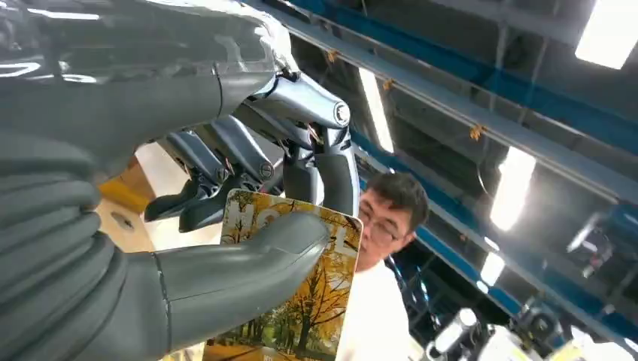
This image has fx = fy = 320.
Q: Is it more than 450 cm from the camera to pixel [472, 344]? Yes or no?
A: no
